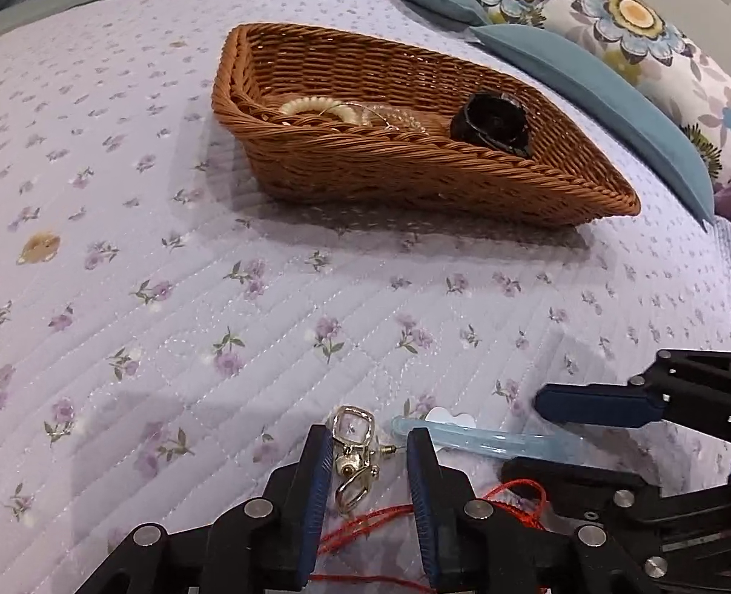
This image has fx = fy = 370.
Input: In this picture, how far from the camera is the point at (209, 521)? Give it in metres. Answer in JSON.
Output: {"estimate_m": 0.087}
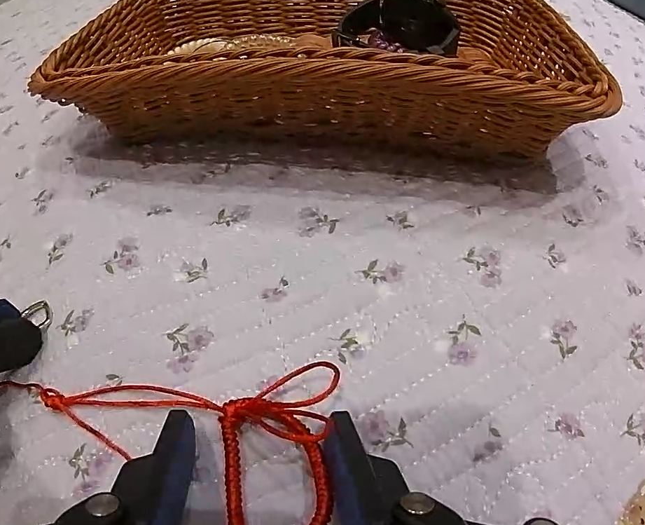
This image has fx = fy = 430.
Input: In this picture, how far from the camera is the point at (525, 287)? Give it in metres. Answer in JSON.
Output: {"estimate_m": 0.149}
